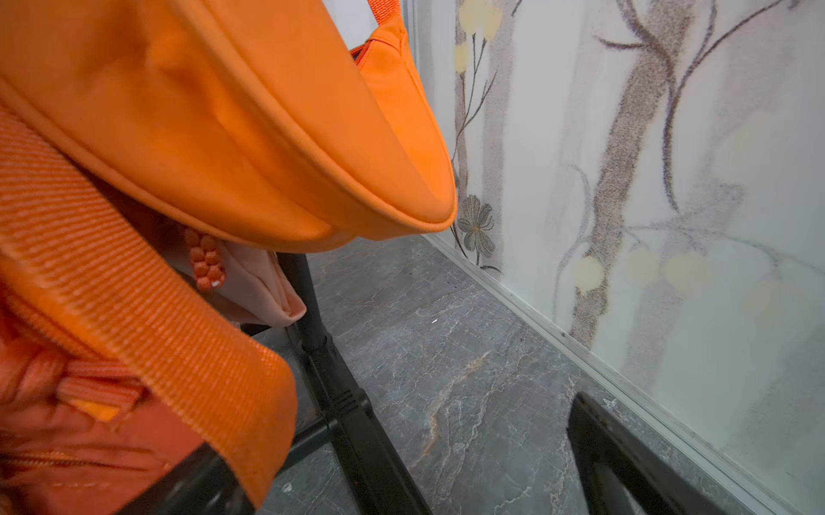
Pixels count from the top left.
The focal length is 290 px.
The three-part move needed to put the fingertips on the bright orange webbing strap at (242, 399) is 4.7 centimeters to the left, 2.0 centimeters up and 1.1 centimeters back.
